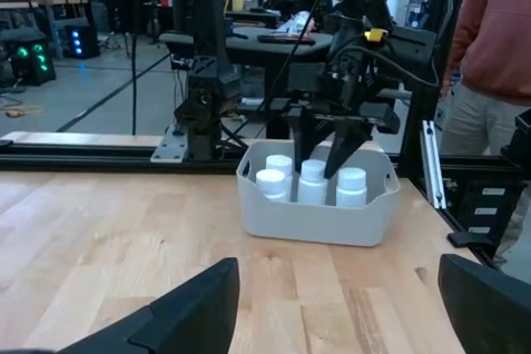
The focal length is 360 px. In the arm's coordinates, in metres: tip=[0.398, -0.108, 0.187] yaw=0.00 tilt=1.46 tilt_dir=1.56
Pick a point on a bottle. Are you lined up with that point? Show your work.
Bottle: at (351, 190)
Spot straight below the gripper: below the image
Offset right in the image: about 0.061 m
Offset up in the image: about 0.326 m
Image right, in the arm's axes = (cos(yaw), sin(yaw)) = (cos(0.00), sin(0.00)) = (1.000, 0.000)
Image up, in the arm's axes = (-sin(yaw), cos(yaw)) = (0.000, 1.000)
Move = offset right * image right + offset up * image up = 0.061 * (1.000, 0.000) + 0.326 * (0.000, 1.000) = (0.061, 0.326) m
Target = tip + move = (0.398, -0.108) + (0.061, 0.326) = (0.459, 0.218) m
Length of the move = sqrt(0.061^2 + 0.326^2) = 0.332 m
Lined up (within 0.02 m)? 0.332 >= 0.02, so no
